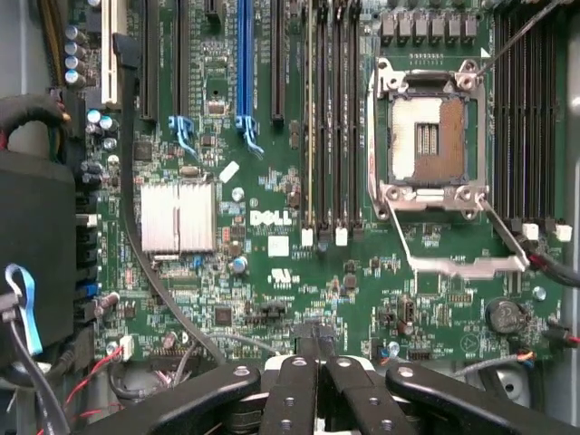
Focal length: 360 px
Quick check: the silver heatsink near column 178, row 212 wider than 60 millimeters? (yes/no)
no
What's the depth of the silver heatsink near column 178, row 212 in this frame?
I'd estimate 222 millimeters.
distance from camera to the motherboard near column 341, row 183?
The depth is 227 millimeters.
